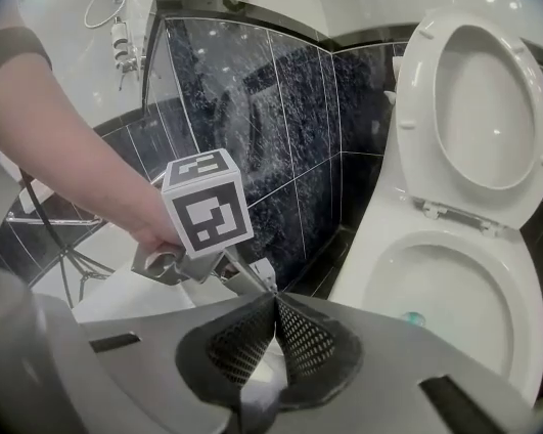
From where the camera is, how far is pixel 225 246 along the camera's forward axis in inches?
5.36

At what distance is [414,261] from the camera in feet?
0.816

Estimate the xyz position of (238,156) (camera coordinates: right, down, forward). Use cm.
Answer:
(-6.7, -12.3, 29.5)

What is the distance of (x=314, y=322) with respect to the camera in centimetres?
6.6

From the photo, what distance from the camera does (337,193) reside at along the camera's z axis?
681mm

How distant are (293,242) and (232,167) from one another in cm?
44.0

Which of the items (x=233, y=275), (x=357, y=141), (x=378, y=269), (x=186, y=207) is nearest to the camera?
(x=186, y=207)

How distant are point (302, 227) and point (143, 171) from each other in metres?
0.475

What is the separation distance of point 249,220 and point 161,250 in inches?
4.07

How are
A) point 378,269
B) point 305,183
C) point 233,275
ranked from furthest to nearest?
point 305,183, point 378,269, point 233,275

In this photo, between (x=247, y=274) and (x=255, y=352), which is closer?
(x=255, y=352)

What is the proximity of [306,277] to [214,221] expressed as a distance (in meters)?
0.593

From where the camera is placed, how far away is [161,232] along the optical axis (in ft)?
0.414

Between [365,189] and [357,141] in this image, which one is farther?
[365,189]

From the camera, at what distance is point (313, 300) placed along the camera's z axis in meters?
0.093

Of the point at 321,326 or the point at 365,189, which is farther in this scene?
the point at 365,189

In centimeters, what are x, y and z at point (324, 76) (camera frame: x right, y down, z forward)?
(17.7, -47.2, 38.9)

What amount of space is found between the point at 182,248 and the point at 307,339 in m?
0.135

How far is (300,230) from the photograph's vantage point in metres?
0.536

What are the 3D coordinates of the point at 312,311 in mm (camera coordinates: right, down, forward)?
(22, 53, 77)

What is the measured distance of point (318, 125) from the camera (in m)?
0.439

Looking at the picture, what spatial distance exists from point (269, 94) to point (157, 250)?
0.363 metres

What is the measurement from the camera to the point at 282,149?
0.369 metres
